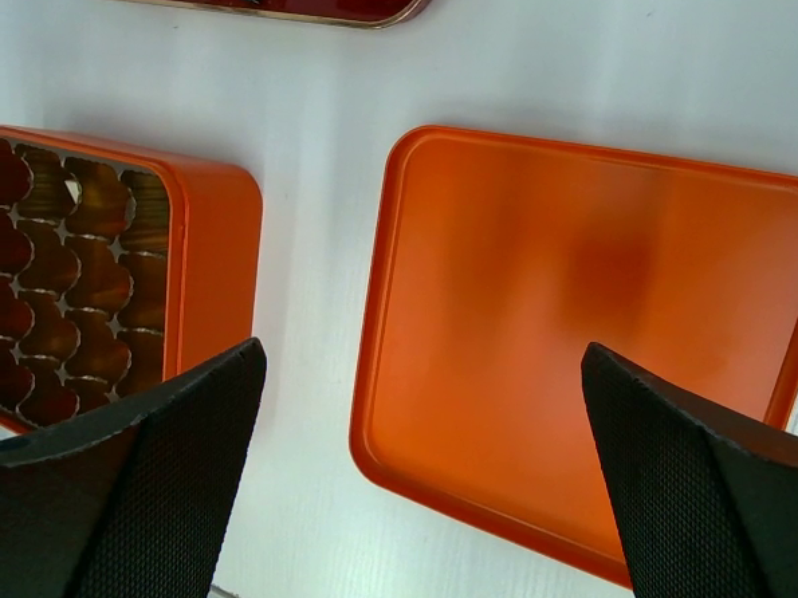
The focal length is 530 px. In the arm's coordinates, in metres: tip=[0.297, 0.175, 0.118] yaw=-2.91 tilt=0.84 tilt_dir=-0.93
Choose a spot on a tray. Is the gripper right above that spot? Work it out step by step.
Tray: pixel (526, 250)
Going straight down, the gripper lands at: (515, 304)
Error right in the picture: about 0.005 m
Error up in the picture: about 0.025 m
Picture right, in the arm's axes = (cos(yaw), sin(yaw)) = (cos(-2.91), sin(-2.91)) = (-0.973, -0.230)
Picture up, in the arm's axes = (-sin(yaw), cos(yaw)) = (0.230, -0.973)
Move = error right * picture right + error up * picture up = 0.005 * (-0.973, -0.230) + 0.025 * (0.230, -0.973) = (0.001, -0.025) m
Goal = tip + move = (0.297, 0.175) + (0.001, -0.025) = (0.298, 0.150) m
Length of the move = sqrt(0.001^2 + (-0.025)^2) = 0.025 m
Lined up (within 0.02 m)? 0.025 >= 0.02, so no
